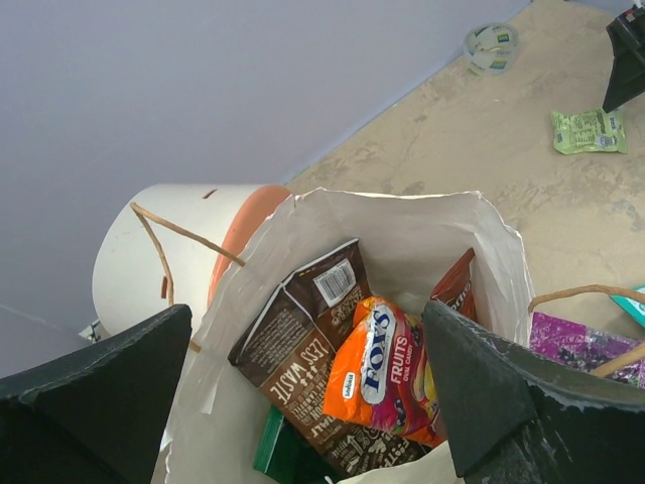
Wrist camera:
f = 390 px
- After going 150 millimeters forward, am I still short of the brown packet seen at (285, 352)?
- No
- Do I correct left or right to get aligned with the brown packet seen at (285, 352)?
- Left, judging by the image.
